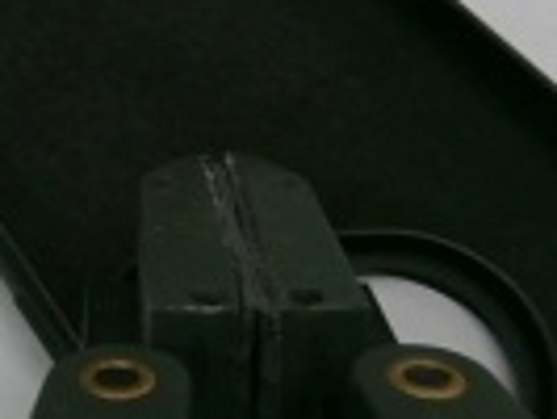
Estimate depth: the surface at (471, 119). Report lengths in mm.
~142 mm.
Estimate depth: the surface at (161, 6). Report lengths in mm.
~144 mm.
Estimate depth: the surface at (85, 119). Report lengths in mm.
~133 mm.
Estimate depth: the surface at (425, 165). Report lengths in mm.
~137 mm.
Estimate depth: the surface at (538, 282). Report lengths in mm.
~130 mm.
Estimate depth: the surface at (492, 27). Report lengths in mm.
~153 mm.
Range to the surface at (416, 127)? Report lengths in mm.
~140 mm.
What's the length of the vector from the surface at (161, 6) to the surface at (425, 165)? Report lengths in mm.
~48 mm.
